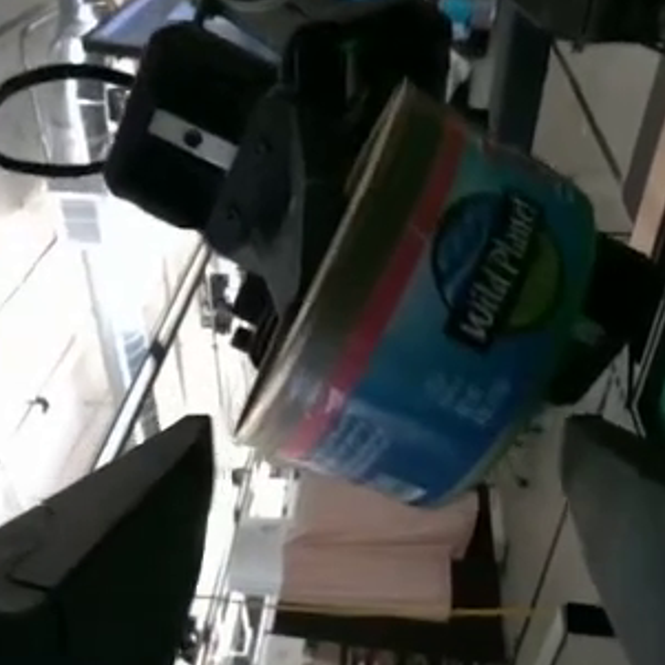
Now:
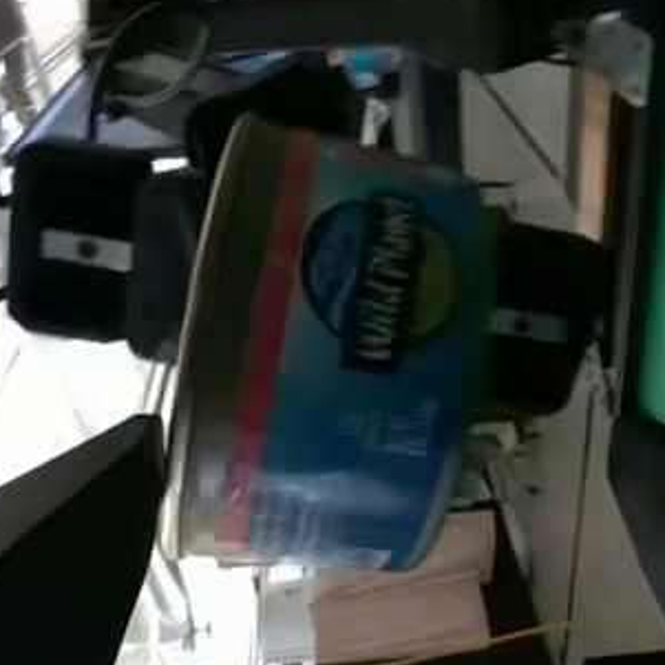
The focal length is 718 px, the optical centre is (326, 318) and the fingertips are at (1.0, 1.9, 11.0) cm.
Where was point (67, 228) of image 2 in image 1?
[178, 114]
